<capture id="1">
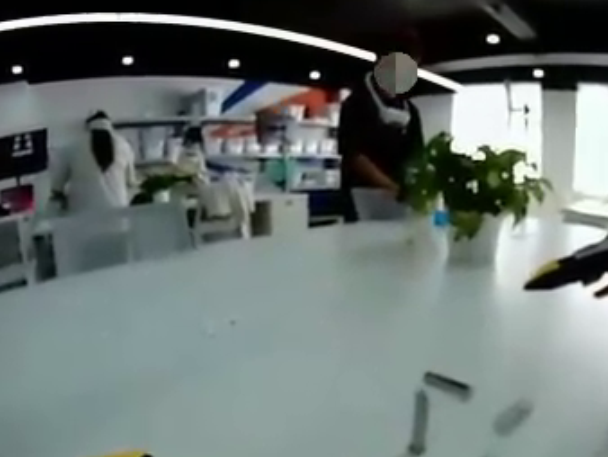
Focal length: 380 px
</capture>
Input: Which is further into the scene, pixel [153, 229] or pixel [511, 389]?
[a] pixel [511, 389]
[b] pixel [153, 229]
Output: [b] pixel [153, 229]
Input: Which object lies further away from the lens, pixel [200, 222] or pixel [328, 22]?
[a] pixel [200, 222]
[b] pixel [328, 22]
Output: [b] pixel [328, 22]
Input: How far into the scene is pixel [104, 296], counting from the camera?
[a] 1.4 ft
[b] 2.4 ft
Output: [b] 2.4 ft
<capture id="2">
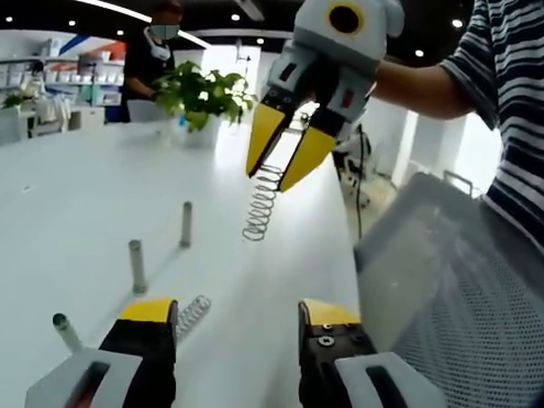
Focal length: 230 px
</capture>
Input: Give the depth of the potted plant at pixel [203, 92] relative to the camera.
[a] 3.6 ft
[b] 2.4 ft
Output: [b] 2.4 ft
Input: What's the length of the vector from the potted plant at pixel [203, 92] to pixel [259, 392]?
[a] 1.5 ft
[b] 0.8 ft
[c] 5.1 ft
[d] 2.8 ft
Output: [d] 2.8 ft
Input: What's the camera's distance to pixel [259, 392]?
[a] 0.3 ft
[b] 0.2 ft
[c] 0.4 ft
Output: [c] 0.4 ft
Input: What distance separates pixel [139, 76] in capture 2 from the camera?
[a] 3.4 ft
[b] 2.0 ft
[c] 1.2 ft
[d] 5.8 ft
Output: [a] 3.4 ft
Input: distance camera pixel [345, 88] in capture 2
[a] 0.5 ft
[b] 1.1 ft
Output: [a] 0.5 ft
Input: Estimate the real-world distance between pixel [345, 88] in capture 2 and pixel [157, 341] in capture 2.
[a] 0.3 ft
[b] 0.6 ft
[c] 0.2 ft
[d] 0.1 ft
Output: [b] 0.6 ft
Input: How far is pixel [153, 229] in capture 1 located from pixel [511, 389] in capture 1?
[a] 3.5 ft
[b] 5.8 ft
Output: [a] 3.5 ft
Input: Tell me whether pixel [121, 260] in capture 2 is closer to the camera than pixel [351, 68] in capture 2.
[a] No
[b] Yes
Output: [a] No
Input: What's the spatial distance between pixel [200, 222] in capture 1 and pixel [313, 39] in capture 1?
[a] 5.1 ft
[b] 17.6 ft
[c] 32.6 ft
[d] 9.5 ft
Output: [d] 9.5 ft
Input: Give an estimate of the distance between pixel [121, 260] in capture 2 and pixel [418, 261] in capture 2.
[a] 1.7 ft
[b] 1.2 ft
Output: [b] 1.2 ft
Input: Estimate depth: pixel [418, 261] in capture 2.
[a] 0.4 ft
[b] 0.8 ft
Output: [b] 0.8 ft
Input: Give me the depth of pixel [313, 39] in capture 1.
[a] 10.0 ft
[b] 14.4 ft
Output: [b] 14.4 ft
